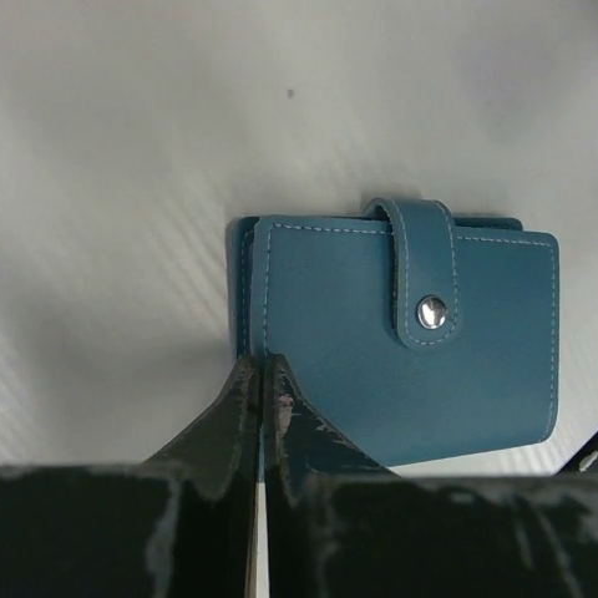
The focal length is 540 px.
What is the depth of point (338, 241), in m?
0.150
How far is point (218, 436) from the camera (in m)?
0.089
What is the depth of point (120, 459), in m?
0.147
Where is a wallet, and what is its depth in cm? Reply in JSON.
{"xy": [399, 298], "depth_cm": 15.1}
